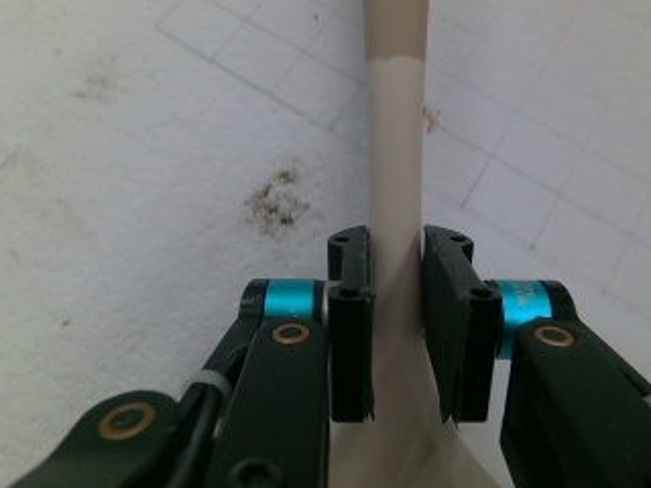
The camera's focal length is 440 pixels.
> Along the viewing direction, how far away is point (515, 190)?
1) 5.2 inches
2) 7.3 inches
1)
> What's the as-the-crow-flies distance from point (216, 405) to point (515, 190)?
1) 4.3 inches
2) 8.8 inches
1)
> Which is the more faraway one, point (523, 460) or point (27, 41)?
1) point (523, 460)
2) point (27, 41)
2)
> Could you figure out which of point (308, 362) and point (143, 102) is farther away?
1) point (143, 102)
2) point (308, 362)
1)
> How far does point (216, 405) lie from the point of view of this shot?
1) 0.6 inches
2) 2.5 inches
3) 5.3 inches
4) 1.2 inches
2)
